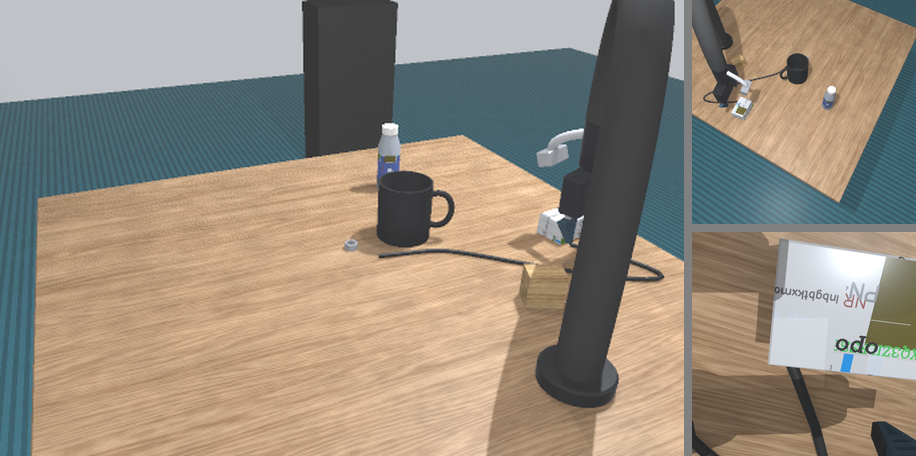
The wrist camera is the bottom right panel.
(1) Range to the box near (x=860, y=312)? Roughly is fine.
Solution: 9 centimeters.
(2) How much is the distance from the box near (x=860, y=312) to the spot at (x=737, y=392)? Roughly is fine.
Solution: 9 centimeters.
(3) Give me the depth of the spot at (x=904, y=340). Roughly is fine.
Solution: 10 centimeters.
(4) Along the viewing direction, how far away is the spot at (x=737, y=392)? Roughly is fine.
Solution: 14 centimeters.
